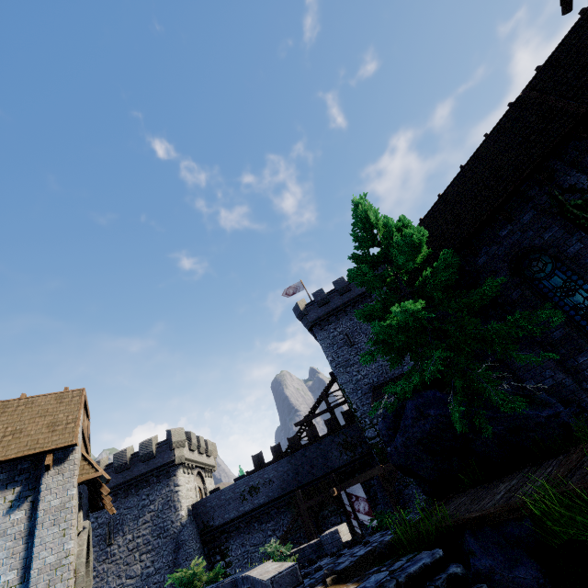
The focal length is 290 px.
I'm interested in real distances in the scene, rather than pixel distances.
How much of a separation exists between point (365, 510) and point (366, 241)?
20.0m

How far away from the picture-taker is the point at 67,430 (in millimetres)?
11203

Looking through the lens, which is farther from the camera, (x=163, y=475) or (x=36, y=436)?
(x=163, y=475)

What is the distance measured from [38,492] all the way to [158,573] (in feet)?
71.3

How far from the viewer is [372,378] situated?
26.9 metres

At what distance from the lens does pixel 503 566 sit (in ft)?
12.8

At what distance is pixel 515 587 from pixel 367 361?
5.28 m

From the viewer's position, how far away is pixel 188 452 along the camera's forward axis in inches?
1203

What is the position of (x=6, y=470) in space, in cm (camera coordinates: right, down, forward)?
(-968, 596, 991)

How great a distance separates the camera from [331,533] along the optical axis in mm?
12836

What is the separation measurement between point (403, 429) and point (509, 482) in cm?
273

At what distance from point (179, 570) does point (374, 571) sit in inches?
234

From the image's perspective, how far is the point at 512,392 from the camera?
7.03m

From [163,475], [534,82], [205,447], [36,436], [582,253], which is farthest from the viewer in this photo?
[205,447]

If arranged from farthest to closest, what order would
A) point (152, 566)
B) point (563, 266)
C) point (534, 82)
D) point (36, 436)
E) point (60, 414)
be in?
point (152, 566) → point (60, 414) → point (36, 436) → point (534, 82) → point (563, 266)

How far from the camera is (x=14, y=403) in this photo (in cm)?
1229

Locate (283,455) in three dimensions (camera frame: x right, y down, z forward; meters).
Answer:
(-1.03, 15.74, 28.70)

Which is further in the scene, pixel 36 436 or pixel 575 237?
pixel 36 436

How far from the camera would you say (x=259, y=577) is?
3.97 m

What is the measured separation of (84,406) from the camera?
562 inches

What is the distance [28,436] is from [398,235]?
48.0 feet

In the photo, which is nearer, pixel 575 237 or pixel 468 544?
pixel 468 544

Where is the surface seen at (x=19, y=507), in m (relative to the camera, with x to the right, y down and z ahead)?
(-8.83, 6.87, 9.46)
